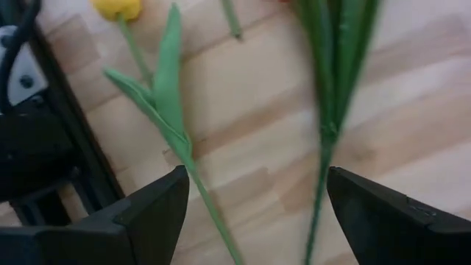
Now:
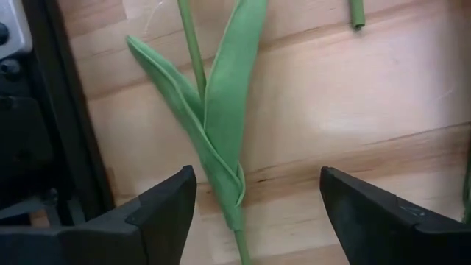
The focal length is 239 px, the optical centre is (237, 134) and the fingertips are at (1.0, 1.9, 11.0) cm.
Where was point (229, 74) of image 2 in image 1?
[166, 78]
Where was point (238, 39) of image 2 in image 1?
[166, 58]
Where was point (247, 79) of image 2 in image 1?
[178, 79]
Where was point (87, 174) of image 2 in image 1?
[94, 157]
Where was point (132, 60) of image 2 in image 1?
[108, 82]
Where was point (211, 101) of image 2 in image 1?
[158, 96]
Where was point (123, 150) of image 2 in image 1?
[114, 140]
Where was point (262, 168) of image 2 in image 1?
[202, 131]
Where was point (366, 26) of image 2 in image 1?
[243, 34]
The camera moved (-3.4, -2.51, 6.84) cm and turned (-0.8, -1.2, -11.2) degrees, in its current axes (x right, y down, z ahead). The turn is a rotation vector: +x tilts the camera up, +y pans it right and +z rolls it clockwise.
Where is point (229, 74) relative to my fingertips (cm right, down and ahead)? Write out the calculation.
Match in image 1: (166, 78)
Lens distortion: small
With the camera's turn undone = (166, 78) rotated by (0.8, 1.2, 11.2) degrees = (184, 63)
Shift in x = 184 - 229 = -45 px
Pixels from centre = 184 - 237 = -53 px
Depth = (focal length * move right - pixels from centre * move ahead) / shift = (239 * (-3.4) - (-53) * 6.84) / (-45) = (-812.6 - (-362.52)) / (-45) = -450.08 / (-45) = 10.0 cm
Right of the camera = (x - centre x) * depth / focal length = (229 - 237) * 10.0 / 239 = -0.3 cm
Down from the camera = (y - centre y) * depth / focal length = (74 - 134) * 10.0 / 239 = -2.5 cm
Offset = (right, down, depth) - fingertips = (-0.3, -2.5, 10.0) - (1.0, 1.9, 11.0) = (-1.3, -4.4, -1.0) cm
Is that point where the fingertips would close? no
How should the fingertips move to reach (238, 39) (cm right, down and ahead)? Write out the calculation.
Match in image 1: (166, 58)
Lens distortion: small
With the camera's turn undone = (166, 58) rotated by (0.8, 1.2, 11.2) degrees = (187, 43)
Shift in x = 187 - 238 = -51 px
Pixels from centre = 187 - 237 = -50 px
Depth = (focal length * move right - pixels from centre * move ahead) / shift = (239 * (-3.4) - (-50) * 6.84) / (-51) = (-812.6 - (-342)) / (-51) = -470.6 / (-51) = 9.2 cm
Right of the camera = (x - centre x) * depth / focal length = (238 - 237) * 9.2 / 239 = 0.0 cm
Down from the camera = (y - centre y) * depth / focal length = (39 - 134) * 9.2 / 239 = -3.7 cm
Offset = (right, down, depth) - fingertips = (0.0, -3.7, 9.2) - (1.0, 1.9, 11.0) = (-1.0, -5.6, -1.8) cm
Is that point where the fingertips would close? no
